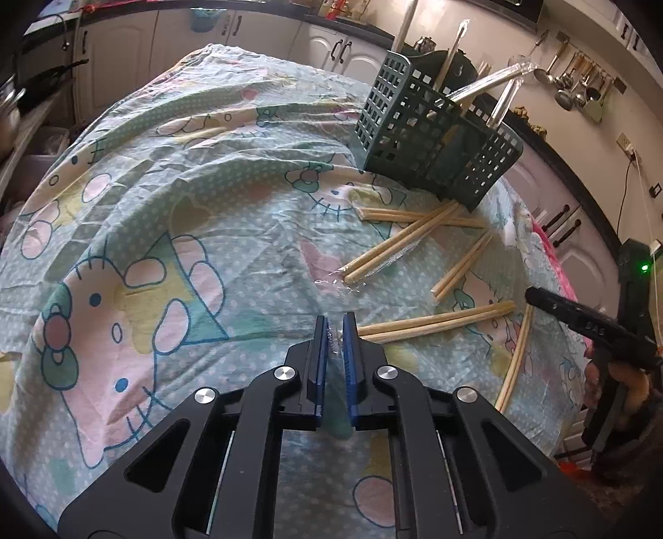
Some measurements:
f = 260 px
the spot at (415, 133) z-depth (cm):
20
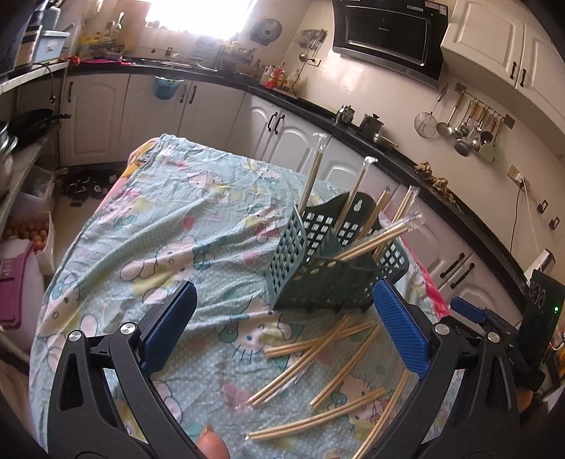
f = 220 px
the spot at (221, 317) z-depth (cm):
23
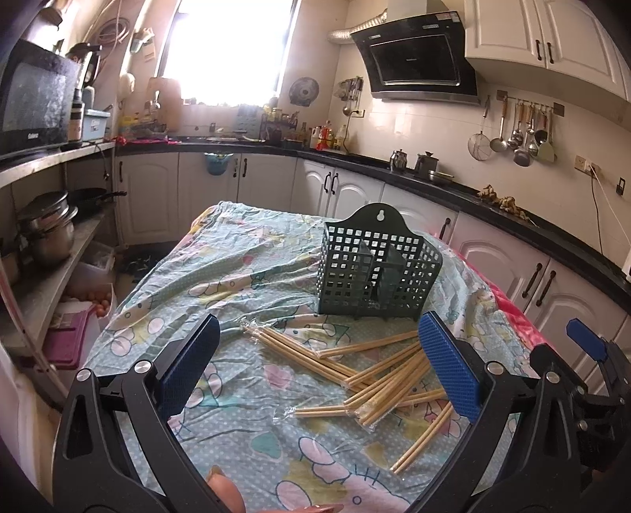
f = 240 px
the spot at (181, 161) z-depth (cm):
123
